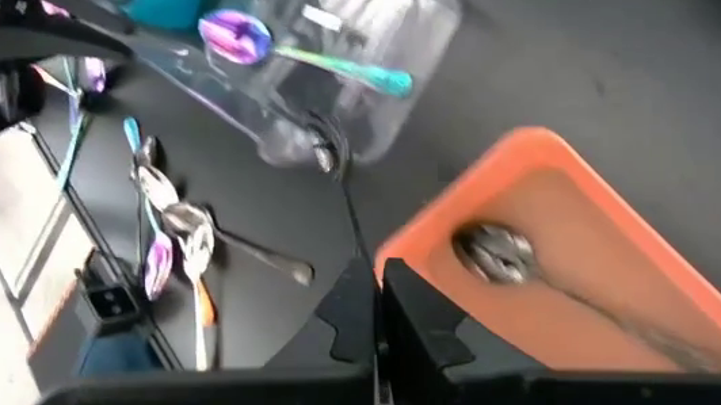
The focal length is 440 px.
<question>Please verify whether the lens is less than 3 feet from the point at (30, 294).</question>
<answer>no</answer>
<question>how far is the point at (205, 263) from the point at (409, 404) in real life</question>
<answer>approximately 1.1 feet</answer>
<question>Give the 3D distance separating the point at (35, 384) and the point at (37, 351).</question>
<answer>approximately 0.5 feet</answer>
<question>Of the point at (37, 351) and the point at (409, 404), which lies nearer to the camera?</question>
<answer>the point at (409, 404)</answer>
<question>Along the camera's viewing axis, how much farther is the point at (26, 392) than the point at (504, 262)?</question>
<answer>approximately 5.5 feet</answer>
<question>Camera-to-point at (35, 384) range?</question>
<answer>approximately 6.3 feet</answer>
